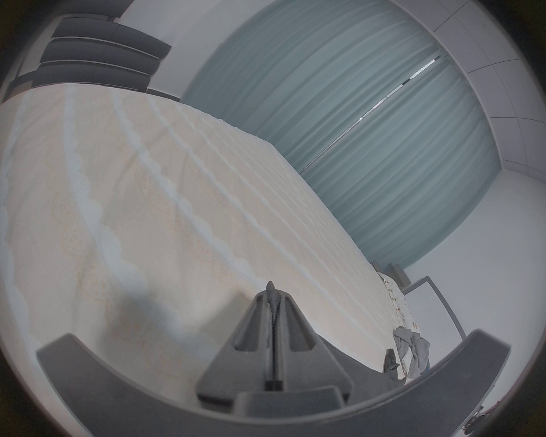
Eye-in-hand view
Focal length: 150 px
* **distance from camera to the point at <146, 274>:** 71 mm
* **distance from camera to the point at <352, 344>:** 175 mm
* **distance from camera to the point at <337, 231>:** 706 mm
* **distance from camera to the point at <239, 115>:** 1240 mm
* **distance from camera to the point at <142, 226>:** 86 mm
